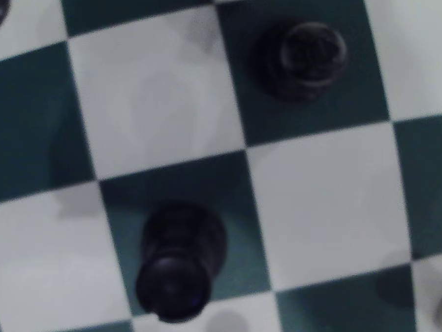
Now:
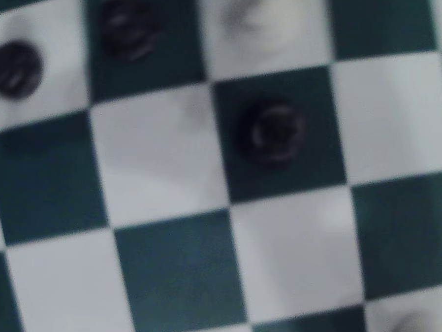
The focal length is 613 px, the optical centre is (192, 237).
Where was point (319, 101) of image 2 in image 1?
[352, 22]
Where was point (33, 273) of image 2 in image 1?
[2, 240]
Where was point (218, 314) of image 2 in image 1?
[233, 281]
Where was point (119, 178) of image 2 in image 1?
[105, 117]
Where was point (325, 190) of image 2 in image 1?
[363, 128]
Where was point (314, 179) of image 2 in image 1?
[350, 115]
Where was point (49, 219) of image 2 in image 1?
[19, 173]
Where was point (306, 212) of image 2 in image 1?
[341, 153]
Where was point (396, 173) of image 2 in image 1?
out of view
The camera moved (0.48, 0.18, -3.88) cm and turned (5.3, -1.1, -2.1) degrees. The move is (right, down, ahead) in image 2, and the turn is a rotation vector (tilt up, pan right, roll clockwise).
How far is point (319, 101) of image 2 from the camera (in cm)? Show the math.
Match in image 1: (352, 22)
Lens distortion: too large to triangulate
Depth by eye ≈ 18.0 cm
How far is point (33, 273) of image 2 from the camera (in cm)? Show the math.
Match in image 1: (2, 240)
Lens distortion: too large to triangulate
Depth by eye ≈ 19.5 cm
